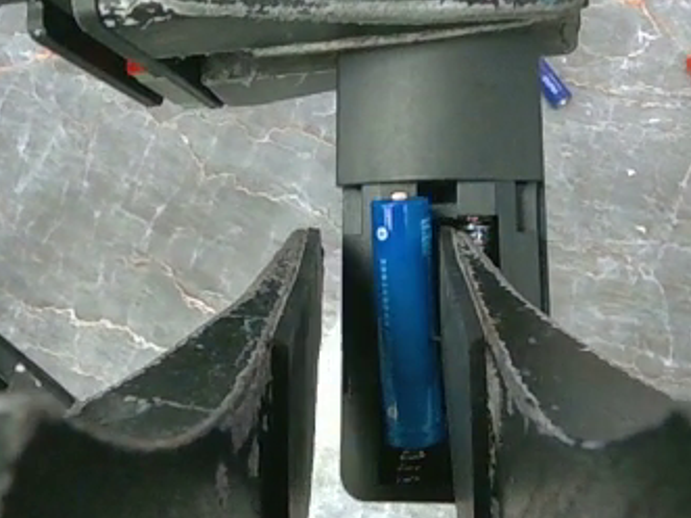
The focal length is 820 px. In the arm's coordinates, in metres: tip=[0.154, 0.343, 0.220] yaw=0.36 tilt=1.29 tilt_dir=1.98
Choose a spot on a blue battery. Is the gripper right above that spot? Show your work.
Blue battery: pixel (401, 222)
Spot straight below the gripper: (378, 251)
Offset right in the picture ≈ 0.005 m
Offset up in the picture ≈ 0.002 m
Picture right, in the arm's axes = (cos(yaw), sin(yaw)) = (cos(0.36), sin(0.36)) = (0.936, 0.352)
Picture up, in the arm's axes = (-sin(yaw), cos(yaw)) = (-0.352, 0.936)
Move = offset right × picture right + offset up × picture up = 0.005 × (0.936, 0.352) + 0.002 × (-0.352, 0.936) = (0.004, 0.004) m
Goal = tip + move = (0.154, 0.343) + (0.004, 0.004) = (0.158, 0.347) m
Distance to move = √(0.004² + 0.004²) = 0.006 m
Lined up (within 0.02 m)? 0.006 < 0.02, so yes
